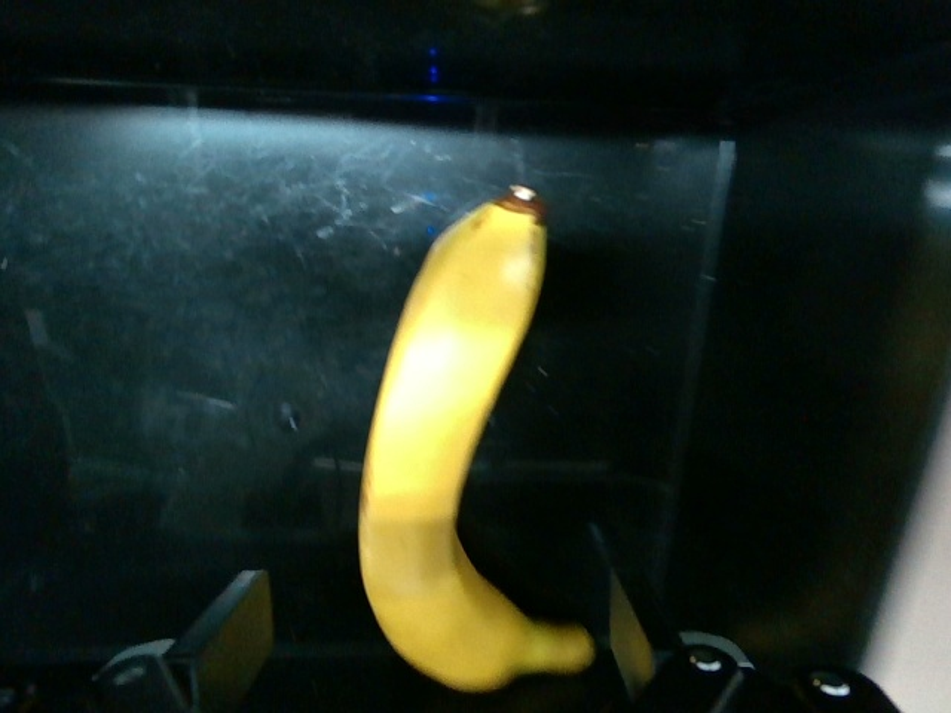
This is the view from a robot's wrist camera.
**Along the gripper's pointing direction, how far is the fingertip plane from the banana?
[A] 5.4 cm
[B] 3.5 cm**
[B]

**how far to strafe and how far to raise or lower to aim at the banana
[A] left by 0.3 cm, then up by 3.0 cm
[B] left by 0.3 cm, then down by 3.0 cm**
[B]

